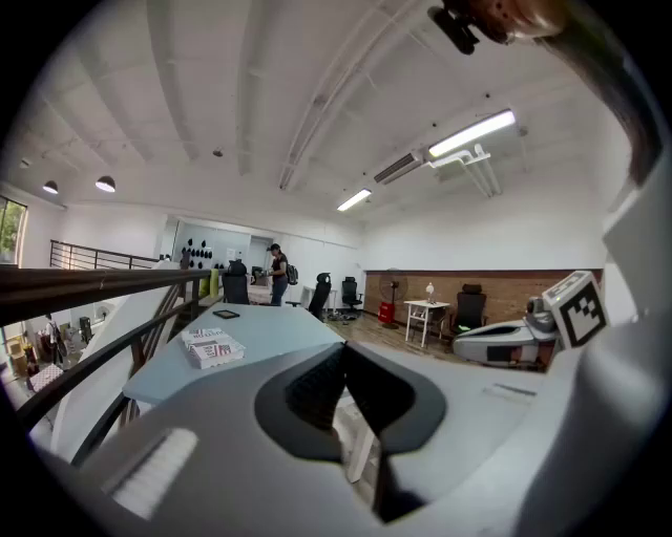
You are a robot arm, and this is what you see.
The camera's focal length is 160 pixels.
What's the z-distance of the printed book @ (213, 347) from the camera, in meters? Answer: 0.417 m
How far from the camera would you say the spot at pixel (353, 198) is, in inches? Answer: 129.3 in
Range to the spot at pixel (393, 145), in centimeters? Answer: 225.3 cm
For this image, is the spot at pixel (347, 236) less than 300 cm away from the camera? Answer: No
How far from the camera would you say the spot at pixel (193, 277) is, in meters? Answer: 0.843 m
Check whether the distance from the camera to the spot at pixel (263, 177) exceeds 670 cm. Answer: No
